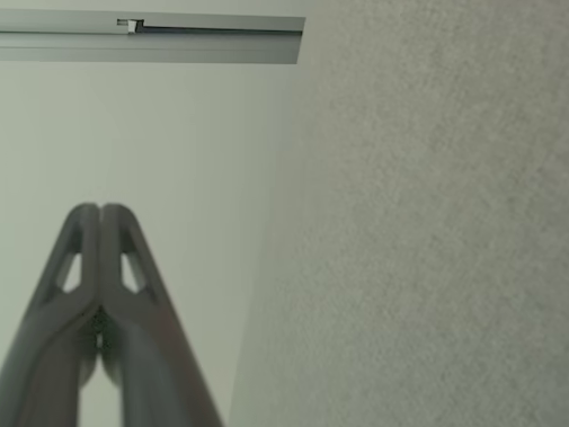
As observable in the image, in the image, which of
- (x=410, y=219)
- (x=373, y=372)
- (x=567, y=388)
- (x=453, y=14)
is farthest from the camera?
(x=373, y=372)

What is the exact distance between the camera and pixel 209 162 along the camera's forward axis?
840mm

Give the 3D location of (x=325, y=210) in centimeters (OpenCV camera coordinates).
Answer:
(2.4, -0.2, 37.5)

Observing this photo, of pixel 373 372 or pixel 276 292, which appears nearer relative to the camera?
pixel 373 372

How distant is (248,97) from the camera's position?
0.797m

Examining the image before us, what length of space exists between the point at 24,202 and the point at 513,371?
750mm

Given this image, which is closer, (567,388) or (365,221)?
(567,388)

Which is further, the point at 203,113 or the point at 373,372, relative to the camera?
the point at 203,113

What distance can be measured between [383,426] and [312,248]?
0.127m

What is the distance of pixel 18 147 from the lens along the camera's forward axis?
2.446ft

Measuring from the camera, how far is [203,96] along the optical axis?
77.7 cm

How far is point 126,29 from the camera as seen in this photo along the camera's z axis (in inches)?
27.59

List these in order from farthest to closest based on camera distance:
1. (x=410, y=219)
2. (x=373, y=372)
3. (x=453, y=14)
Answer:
1. (x=373, y=372)
2. (x=410, y=219)
3. (x=453, y=14)

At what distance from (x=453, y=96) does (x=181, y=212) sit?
676 mm

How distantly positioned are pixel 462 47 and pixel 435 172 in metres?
0.051

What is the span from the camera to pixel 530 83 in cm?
21.1

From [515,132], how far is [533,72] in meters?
0.021

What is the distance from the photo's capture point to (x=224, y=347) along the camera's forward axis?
106.9cm

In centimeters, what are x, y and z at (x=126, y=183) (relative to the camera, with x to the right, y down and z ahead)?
(-23.6, -4.7, 82.6)

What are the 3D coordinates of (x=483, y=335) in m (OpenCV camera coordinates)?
(0.070, 0.045, 0.235)

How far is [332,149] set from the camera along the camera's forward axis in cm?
36.2

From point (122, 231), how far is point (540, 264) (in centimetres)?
16.2

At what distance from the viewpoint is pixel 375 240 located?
0.310 m
